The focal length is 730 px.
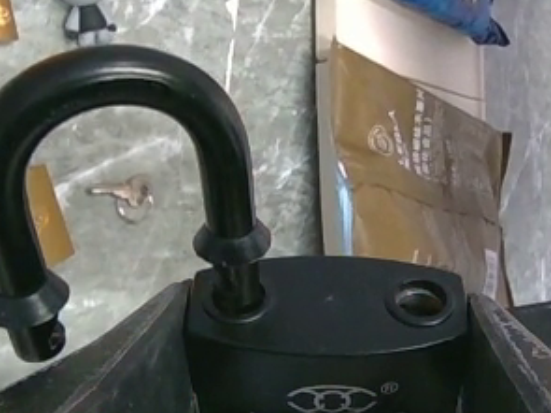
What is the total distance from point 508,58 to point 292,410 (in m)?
0.782

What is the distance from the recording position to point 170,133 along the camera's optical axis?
467 mm

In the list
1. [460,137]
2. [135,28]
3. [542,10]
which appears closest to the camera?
[135,28]

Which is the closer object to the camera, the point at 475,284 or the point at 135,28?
the point at 135,28

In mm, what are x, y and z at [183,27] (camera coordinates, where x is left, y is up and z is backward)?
(57, 114, -478)

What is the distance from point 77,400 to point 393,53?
0.544 meters

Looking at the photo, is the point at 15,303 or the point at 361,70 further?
the point at 361,70

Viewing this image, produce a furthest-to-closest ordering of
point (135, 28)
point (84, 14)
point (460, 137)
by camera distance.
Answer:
point (460, 137), point (135, 28), point (84, 14)

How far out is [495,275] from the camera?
651 millimetres

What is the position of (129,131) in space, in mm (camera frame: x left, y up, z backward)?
(84, 44, -445)

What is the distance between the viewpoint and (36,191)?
382 millimetres

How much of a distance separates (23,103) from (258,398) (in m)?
0.065

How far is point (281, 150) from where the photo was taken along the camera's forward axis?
541 mm

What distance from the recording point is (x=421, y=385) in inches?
5.16

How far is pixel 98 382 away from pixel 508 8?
2.761 feet

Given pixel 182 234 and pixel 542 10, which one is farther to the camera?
pixel 542 10

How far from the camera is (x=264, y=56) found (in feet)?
1.744

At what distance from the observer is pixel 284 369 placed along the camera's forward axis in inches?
5.07

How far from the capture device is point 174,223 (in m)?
0.465

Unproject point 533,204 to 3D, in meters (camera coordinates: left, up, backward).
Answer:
(-0.320, 0.002, -0.877)

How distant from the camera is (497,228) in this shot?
672 millimetres

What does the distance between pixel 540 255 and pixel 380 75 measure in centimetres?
43.6

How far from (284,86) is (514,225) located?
16.18 inches
